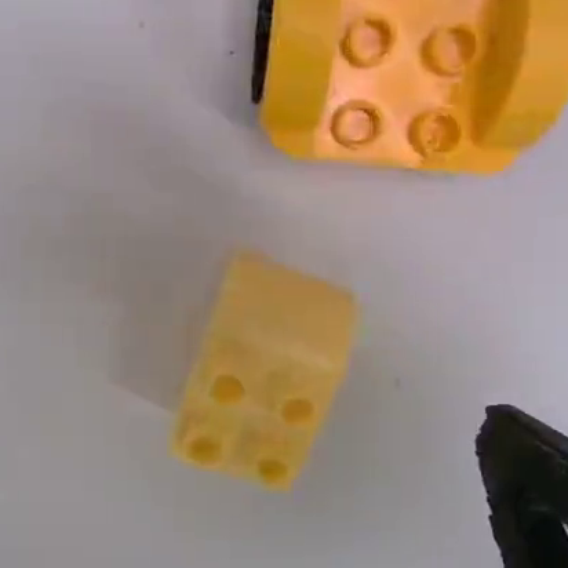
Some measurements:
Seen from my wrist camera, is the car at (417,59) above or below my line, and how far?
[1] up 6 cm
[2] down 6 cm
1
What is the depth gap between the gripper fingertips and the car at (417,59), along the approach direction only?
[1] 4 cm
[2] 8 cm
1
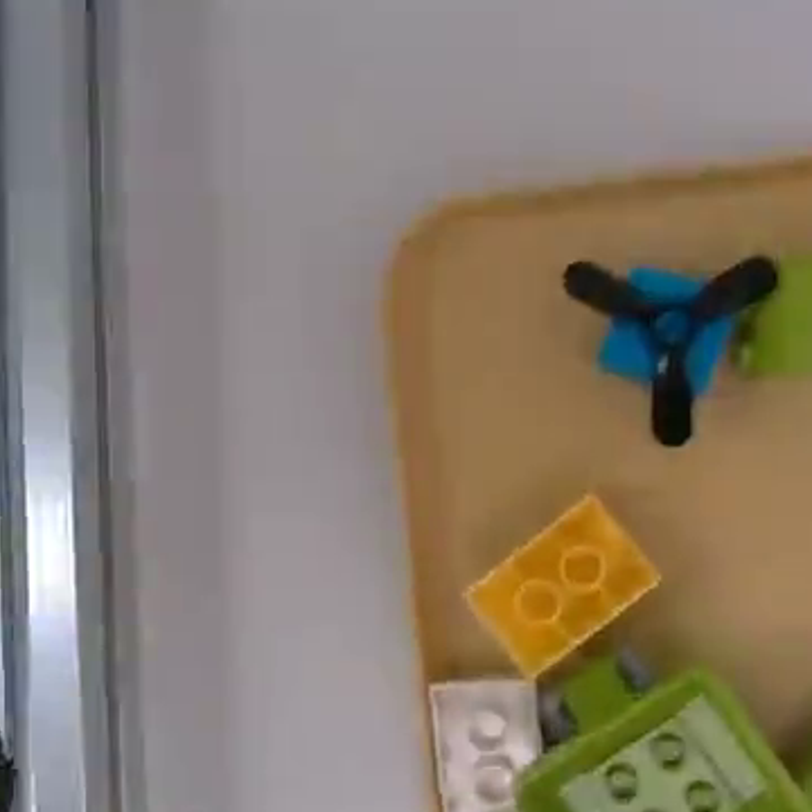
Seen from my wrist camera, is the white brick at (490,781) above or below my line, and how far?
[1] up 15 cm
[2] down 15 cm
2
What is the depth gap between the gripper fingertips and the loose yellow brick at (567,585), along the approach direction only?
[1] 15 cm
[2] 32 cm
1
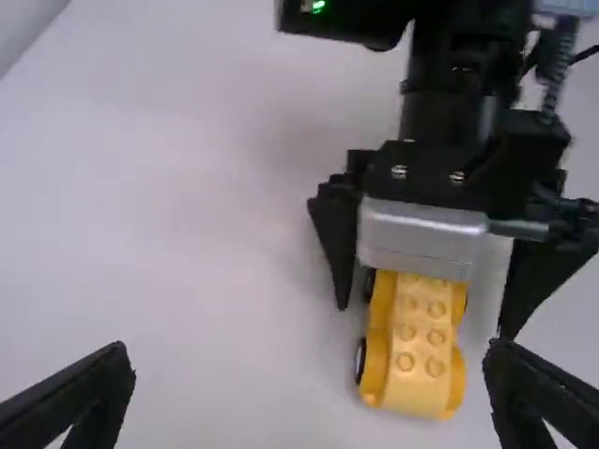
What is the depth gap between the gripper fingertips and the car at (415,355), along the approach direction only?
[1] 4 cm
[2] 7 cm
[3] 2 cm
2
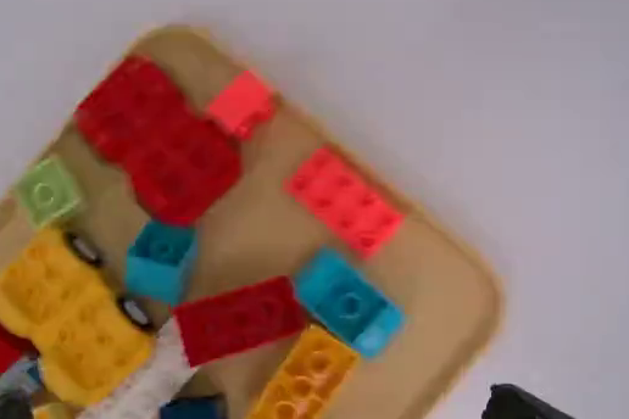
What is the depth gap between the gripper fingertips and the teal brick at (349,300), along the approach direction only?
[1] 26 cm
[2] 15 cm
2
